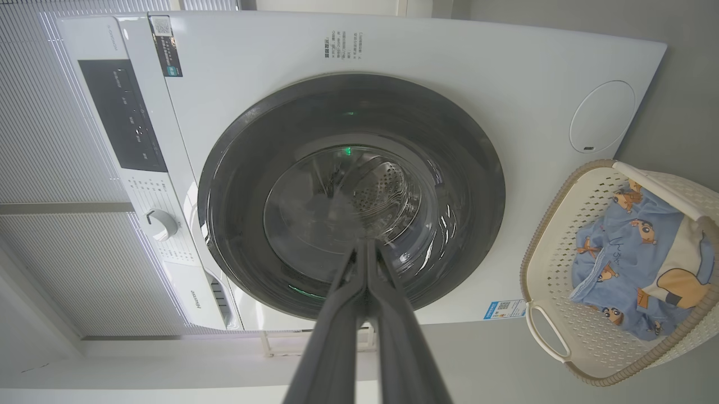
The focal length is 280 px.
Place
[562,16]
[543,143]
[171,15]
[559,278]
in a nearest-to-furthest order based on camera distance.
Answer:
1. [171,15]
2. [543,143]
3. [559,278]
4. [562,16]

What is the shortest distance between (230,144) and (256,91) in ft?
0.250

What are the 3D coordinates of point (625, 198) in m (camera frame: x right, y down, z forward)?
(0.371, -0.005, 0.364)

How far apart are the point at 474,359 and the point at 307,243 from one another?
31.84 inches

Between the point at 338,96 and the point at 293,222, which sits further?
the point at 293,222

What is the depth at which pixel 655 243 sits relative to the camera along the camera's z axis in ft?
1.037

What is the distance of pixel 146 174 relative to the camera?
0.397 m

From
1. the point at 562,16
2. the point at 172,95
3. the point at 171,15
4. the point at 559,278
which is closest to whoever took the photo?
the point at 171,15

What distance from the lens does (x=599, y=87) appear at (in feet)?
1.207

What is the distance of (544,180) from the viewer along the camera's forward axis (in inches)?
17.44

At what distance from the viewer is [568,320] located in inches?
17.19

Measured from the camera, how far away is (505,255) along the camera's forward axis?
524mm

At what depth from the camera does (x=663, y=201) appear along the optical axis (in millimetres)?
316

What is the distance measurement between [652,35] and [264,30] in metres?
0.557

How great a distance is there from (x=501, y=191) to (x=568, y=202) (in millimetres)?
118

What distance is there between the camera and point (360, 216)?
503 mm

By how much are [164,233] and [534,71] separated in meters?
0.593

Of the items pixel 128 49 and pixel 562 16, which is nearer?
pixel 128 49

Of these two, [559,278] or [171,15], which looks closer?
[171,15]

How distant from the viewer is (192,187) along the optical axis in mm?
408

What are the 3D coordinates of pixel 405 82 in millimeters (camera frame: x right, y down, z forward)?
(54, -134, 305)

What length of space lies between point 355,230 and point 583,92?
40.9cm

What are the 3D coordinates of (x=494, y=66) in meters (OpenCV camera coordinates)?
(0.176, -0.175, 0.346)
